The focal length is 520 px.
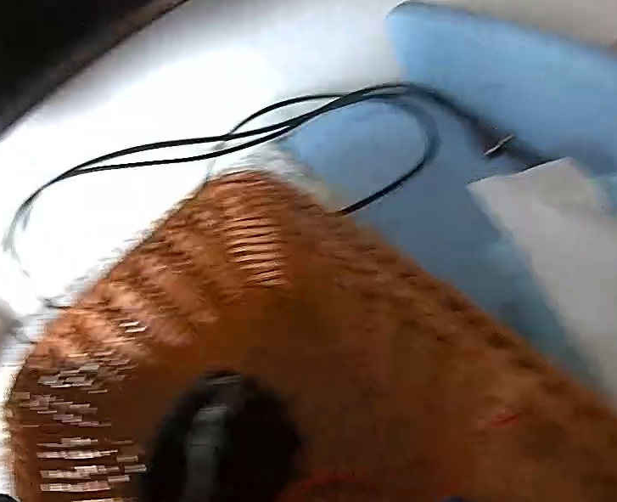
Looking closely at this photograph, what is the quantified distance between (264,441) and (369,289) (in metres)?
0.069

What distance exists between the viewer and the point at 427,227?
0.290m

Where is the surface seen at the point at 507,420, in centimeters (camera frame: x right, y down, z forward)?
(6.3, 4.8, 14.6)

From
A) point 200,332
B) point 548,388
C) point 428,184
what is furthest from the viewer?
point 428,184

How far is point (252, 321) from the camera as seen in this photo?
274mm

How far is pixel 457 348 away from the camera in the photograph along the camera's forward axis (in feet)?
0.516

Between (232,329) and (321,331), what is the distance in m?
0.055

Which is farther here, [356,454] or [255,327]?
[255,327]

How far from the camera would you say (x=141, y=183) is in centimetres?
39.9

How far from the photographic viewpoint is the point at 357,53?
1.378 feet

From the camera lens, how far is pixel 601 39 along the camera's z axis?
523 mm

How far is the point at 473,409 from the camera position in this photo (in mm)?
161

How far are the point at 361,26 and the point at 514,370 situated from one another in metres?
0.350

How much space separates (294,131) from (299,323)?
21.5 centimetres

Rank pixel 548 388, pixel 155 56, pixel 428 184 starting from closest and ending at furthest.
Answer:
1. pixel 548 388
2. pixel 428 184
3. pixel 155 56

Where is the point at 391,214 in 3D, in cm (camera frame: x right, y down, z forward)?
(4.9, -2.2, 30.8)

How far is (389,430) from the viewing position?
197 mm

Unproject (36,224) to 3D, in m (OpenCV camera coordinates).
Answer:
(-0.213, -0.028, 0.376)

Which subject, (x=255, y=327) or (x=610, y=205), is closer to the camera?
(x=610, y=205)

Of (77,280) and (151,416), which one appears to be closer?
(151,416)

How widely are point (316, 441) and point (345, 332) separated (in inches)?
1.97

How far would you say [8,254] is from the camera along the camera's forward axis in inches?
14.75

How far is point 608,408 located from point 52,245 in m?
0.398
